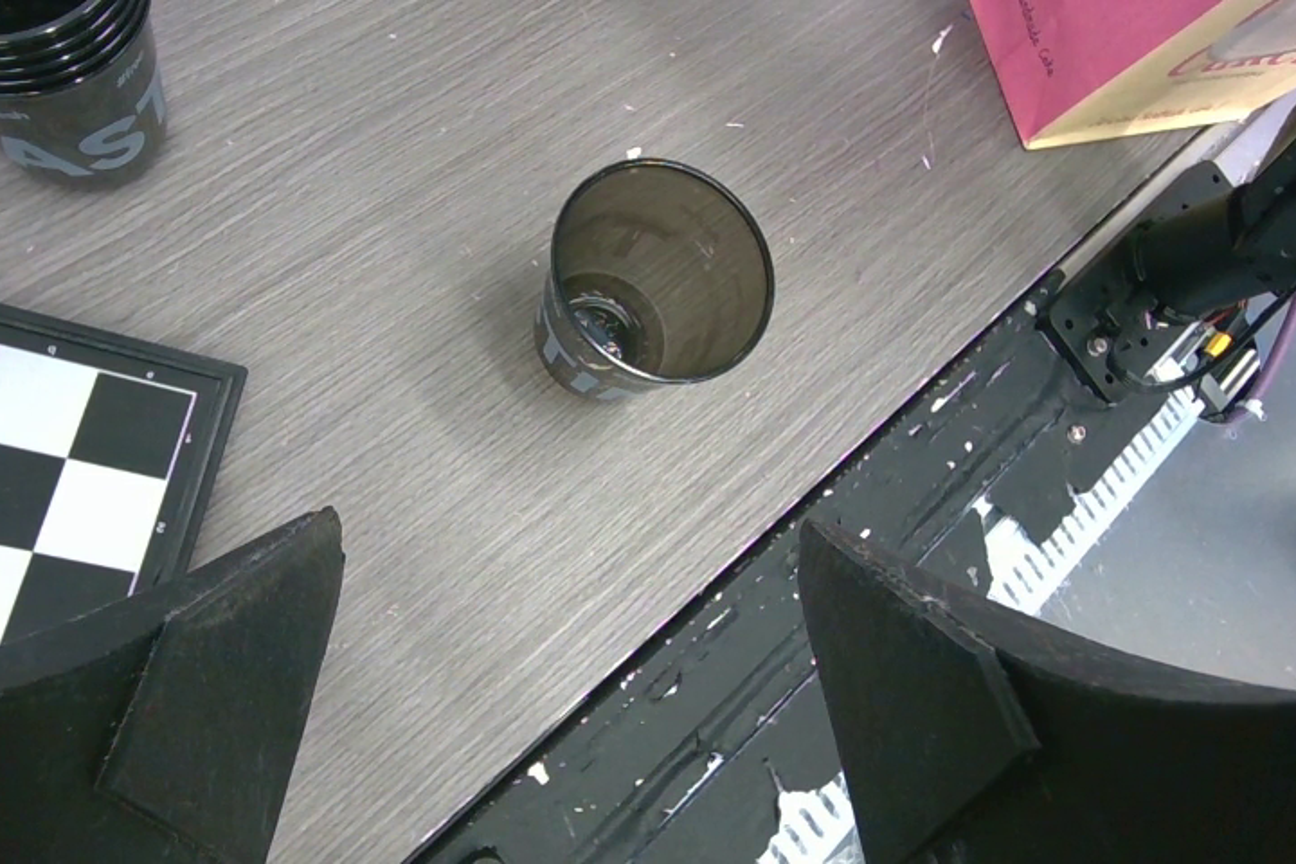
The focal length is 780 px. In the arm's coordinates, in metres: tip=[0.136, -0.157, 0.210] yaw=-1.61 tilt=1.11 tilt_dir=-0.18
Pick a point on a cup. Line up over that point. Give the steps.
Cup: pixel (652, 319)
Going straight down, the gripper lands at: (447, 571)
Error right in the picture ≈ 0.088 m
Error up in the picture ≈ 0.117 m
Picture right, in the arm's axes = (cos(yaw), sin(yaw)) = (cos(-1.61), sin(-1.61)) = (-0.039, -0.999)
Picture up, in the arm's axes = (-sin(yaw), cos(yaw)) = (0.999, -0.039)
Move = error right × picture right + error up × picture up = 0.088 × (-0.039, -0.999) + 0.117 × (0.999, -0.039) = (0.113, -0.092) m
Target = tip + move = (0.136, -0.157) + (0.113, -0.092) = (0.249, -0.249) m
Length of the move = √(0.113² + (-0.092)²) = 0.146 m
Lined up already (within 0.02 m)? 0.146 ≥ 0.02, so no
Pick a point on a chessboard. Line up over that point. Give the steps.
Chessboard: pixel (22, 431)
Going straight down, the gripper lands at: (447, 571)
Error right in the picture ≈ -0.161 m
Error up in the picture ≈ 0.048 m
Picture right, in the arm's axes = (cos(yaw), sin(yaw)) = (cos(-1.61), sin(-1.61)) = (-0.039, -0.999)
Picture up, in the arm's axes = (-sin(yaw), cos(yaw)) = (0.999, -0.039)
Move = error right × picture right + error up × picture up = -0.161 × (-0.039, -0.999) + 0.048 × (0.999, -0.039) = (0.054, 0.159) m
Target = tip + move = (0.136, -0.157) + (0.054, 0.159) = (0.190, 0.002) m
Length of the move = √(0.054² + 0.159²) = 0.168 m
Lined up already (within 0.02 m)? 0.168 ≥ 0.02, so no
